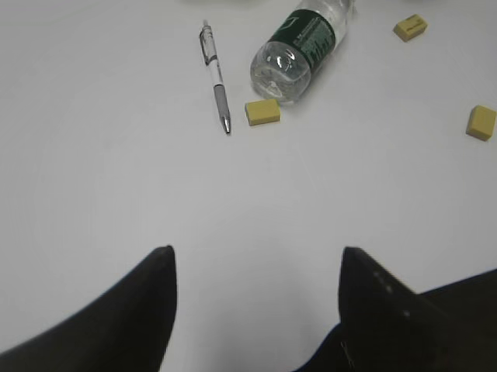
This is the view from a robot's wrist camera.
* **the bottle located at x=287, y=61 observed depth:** 14.1 in
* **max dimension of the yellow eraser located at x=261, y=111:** 1.3 in
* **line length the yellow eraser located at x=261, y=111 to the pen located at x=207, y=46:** 4.0 in
